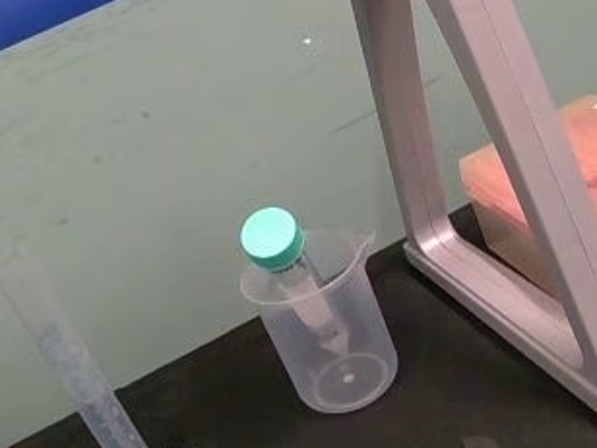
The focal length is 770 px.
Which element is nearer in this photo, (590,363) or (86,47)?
(590,363)

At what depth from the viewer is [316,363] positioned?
34.7cm

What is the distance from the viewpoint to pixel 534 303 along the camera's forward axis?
353mm

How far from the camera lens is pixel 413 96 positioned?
1.197ft

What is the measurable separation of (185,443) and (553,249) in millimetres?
205

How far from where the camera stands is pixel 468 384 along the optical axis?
34.4cm

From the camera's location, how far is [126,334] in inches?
28.48

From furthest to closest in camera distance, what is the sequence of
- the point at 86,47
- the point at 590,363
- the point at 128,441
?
the point at 86,47 > the point at 128,441 > the point at 590,363

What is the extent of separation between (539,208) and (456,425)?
4.34 inches

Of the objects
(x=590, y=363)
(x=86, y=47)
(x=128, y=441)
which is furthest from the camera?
(x=86, y=47)

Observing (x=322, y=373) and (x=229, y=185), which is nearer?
(x=322, y=373)

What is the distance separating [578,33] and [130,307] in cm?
50.9

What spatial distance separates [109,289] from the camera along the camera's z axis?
70.0 cm

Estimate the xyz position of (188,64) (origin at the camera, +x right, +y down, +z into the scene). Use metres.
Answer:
(-0.092, -0.134, 0.641)

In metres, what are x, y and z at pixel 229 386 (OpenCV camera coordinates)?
(-0.036, 0.084, 0.404)

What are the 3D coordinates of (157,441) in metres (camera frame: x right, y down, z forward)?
(-0.070, 0.108, 0.387)

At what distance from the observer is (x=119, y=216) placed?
2.216 feet

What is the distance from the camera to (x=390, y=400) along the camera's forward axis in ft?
1.156

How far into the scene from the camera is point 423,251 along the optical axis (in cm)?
41.5

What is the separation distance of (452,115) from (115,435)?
1.591 ft

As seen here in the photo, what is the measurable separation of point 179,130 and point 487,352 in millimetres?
383

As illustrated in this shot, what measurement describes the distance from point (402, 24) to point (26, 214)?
1.391 feet

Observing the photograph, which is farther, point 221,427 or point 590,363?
point 221,427
